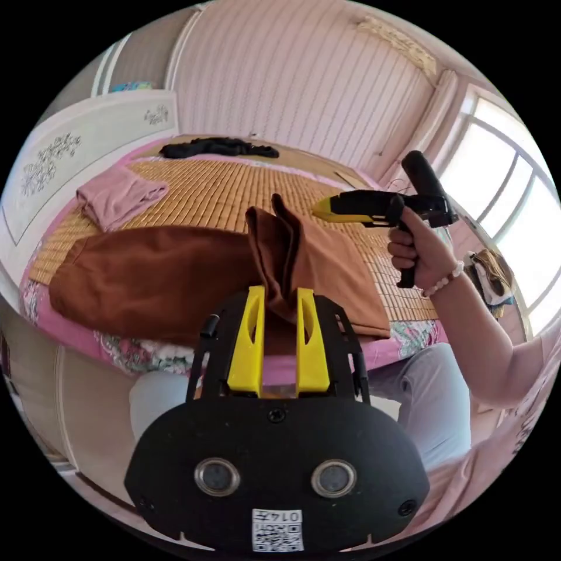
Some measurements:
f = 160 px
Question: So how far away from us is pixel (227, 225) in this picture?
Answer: 42.5 cm from the camera.

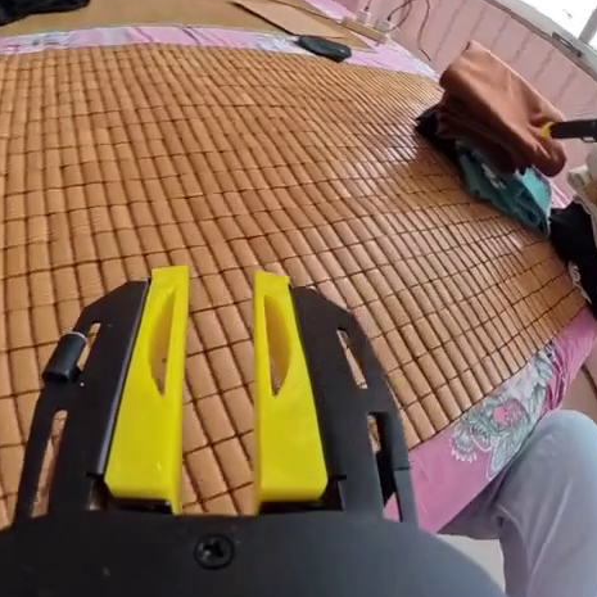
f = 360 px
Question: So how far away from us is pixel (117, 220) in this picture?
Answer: 38.1 cm from the camera.

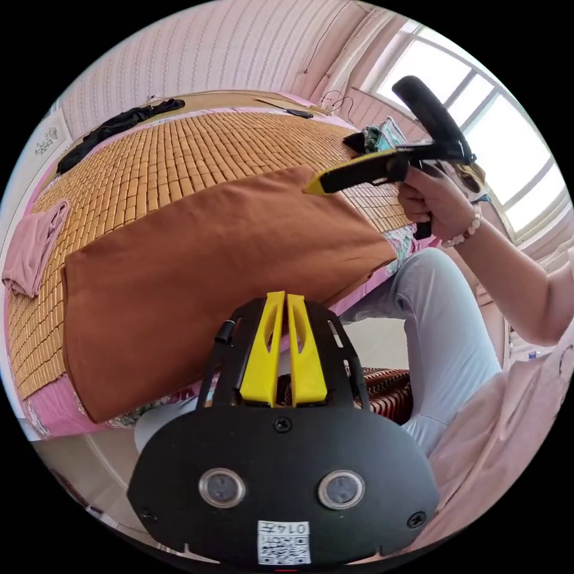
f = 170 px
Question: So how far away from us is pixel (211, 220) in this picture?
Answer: 22.7 cm from the camera.

